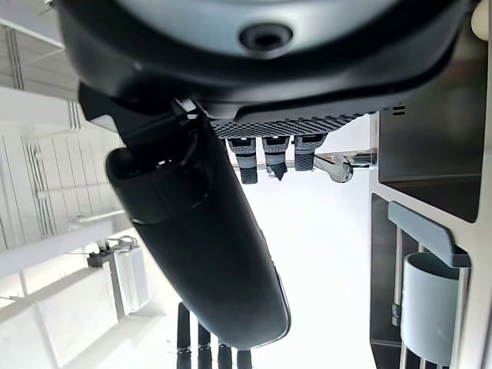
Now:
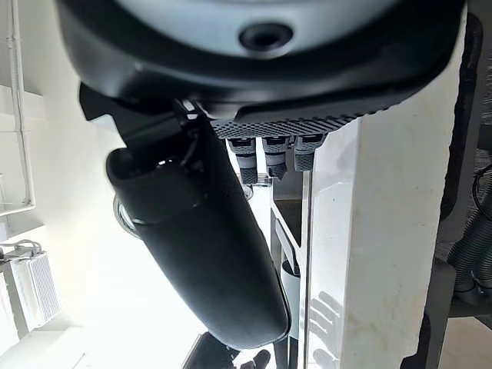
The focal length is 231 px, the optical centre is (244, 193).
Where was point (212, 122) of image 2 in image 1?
on the gripper
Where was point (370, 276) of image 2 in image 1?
out of view
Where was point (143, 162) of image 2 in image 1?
on the gripper
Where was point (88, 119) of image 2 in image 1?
on the gripper
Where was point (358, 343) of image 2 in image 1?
out of view
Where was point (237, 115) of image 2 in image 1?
on the gripper
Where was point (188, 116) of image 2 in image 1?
on the gripper
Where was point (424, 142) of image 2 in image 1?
out of view
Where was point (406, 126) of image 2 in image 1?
out of view
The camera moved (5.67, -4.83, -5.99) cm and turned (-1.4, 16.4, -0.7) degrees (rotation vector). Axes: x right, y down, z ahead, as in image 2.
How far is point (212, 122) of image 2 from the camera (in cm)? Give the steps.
In image 1: it moves with the camera, so can't triangulate
Depth ≈ 7.5 cm
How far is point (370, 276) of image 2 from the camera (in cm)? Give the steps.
In image 1: out of view, so can't triangulate
Depth ≈ 14.7 cm
